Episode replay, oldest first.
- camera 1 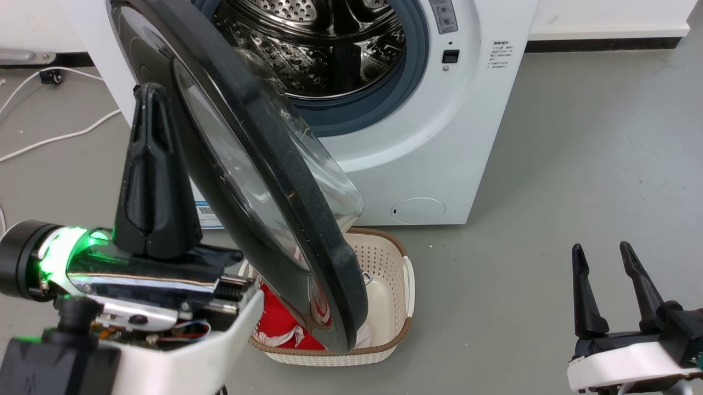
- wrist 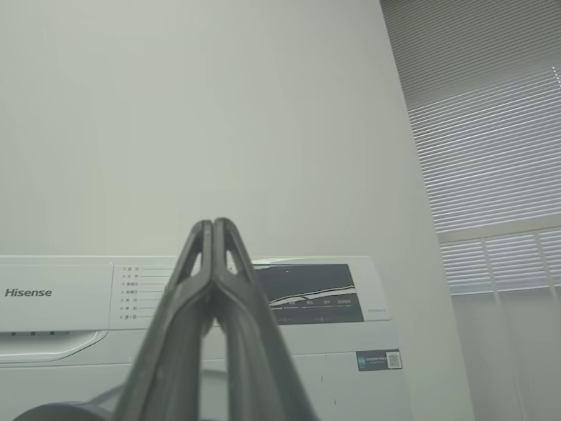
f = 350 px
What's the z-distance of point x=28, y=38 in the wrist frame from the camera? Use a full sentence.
Point x=28, y=38 in the wrist frame appears at a camera distance of 37.6 in.
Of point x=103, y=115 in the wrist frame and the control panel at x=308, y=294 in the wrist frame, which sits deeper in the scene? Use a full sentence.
For point x=103, y=115 in the wrist frame versus the control panel at x=308, y=294 in the wrist frame, the deeper object is point x=103, y=115 in the wrist frame.
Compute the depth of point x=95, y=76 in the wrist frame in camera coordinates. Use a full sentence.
The image puts point x=95, y=76 in the wrist frame at a depth of 39.8 in.
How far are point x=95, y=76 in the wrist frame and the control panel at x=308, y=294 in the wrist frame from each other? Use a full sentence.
Between point x=95, y=76 in the wrist frame and the control panel at x=308, y=294 in the wrist frame, the distance is 37.6 in.
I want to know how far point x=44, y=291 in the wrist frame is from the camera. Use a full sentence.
From the lens, point x=44, y=291 in the wrist frame is about 15.2 in away.
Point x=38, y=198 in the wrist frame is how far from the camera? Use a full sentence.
Measured from the camera, point x=38, y=198 in the wrist frame is 33.1 in away.
